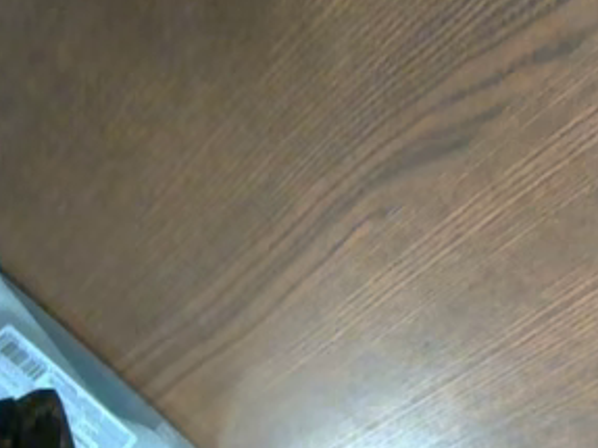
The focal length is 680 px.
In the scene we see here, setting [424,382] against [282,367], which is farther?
[282,367]

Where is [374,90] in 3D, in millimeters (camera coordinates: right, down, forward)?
(28, -49, 246)

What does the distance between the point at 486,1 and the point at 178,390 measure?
244 mm

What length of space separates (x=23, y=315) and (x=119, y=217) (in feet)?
0.251

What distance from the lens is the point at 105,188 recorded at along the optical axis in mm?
317

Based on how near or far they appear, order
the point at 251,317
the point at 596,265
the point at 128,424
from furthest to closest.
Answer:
the point at 128,424, the point at 251,317, the point at 596,265

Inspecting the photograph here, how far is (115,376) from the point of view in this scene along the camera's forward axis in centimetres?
36.5

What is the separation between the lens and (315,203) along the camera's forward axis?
0.278m

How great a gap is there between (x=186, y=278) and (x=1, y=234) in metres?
0.102

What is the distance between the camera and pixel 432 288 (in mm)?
274

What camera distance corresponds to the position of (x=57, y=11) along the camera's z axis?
11.26 inches

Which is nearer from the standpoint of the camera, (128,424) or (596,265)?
(596,265)

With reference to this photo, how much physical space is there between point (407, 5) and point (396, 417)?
0.603 ft

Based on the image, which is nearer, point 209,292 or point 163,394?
point 209,292

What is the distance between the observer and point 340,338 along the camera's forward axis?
303mm

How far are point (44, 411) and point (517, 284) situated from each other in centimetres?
19.9

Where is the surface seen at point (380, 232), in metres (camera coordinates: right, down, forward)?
(0.034, 0.003, 0.272)

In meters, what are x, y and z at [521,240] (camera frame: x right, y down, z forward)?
(0.085, 0.006, 0.249)

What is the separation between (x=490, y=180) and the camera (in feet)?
0.799

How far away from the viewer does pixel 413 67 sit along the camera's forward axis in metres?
0.237

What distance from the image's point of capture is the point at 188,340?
13.35 inches

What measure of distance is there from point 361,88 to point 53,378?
20.5 cm

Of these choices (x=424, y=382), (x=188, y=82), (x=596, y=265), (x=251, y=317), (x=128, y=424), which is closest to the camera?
(x=596, y=265)
